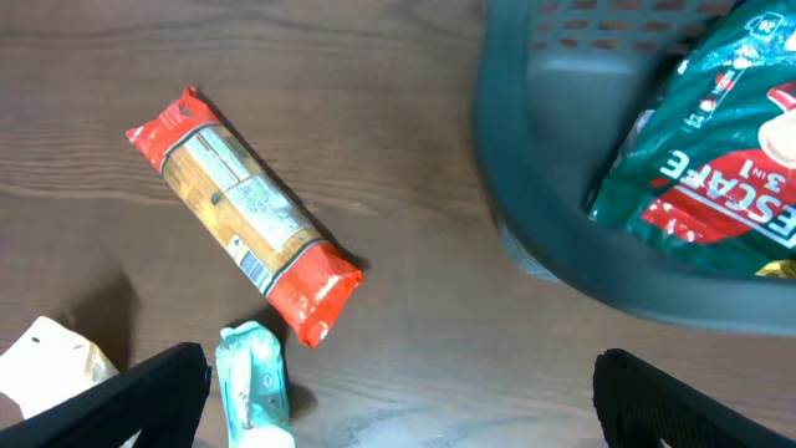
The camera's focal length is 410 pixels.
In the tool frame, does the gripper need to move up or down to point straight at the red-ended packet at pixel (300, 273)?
Down
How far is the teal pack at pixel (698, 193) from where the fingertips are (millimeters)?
Around 330 mm
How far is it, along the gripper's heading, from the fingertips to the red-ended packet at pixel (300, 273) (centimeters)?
Around 24.2 cm
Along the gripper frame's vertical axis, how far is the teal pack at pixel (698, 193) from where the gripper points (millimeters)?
Down 46 mm
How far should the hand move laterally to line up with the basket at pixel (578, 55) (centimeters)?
Right 18.0 cm
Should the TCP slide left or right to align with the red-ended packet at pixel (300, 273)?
Left
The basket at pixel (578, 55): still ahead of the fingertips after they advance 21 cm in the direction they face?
Yep
